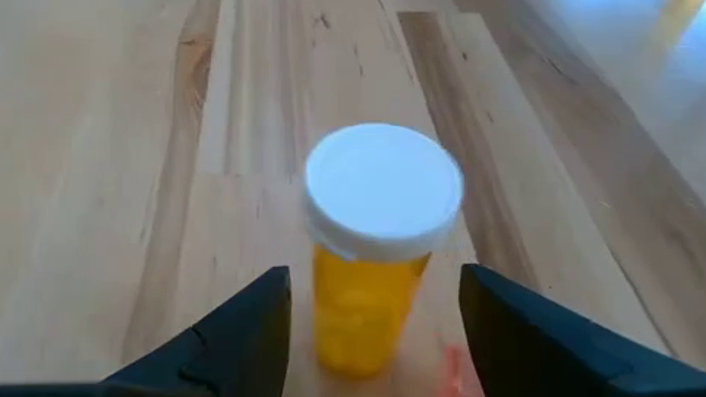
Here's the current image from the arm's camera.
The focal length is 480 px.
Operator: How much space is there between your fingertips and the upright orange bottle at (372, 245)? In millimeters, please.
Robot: approximately 39 millimetres
